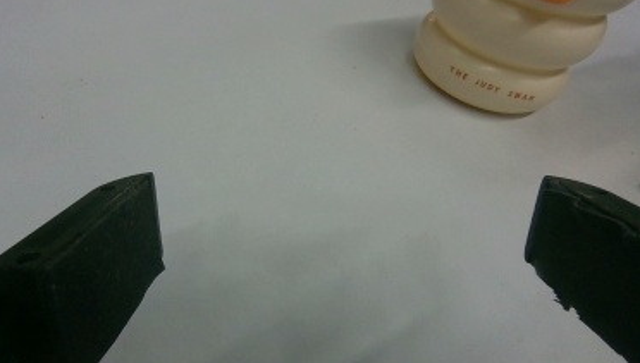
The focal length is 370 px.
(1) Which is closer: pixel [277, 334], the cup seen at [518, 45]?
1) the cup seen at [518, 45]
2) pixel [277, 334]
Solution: 2
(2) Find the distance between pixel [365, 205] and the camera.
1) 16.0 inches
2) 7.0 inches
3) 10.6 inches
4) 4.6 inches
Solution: 2
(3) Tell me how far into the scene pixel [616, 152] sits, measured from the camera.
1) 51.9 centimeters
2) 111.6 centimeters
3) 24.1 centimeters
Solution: 3
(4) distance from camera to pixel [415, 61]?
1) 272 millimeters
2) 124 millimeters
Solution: 1
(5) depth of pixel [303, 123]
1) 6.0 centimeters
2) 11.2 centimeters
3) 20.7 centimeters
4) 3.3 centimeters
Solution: 3
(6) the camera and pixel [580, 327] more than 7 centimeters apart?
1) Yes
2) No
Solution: 1
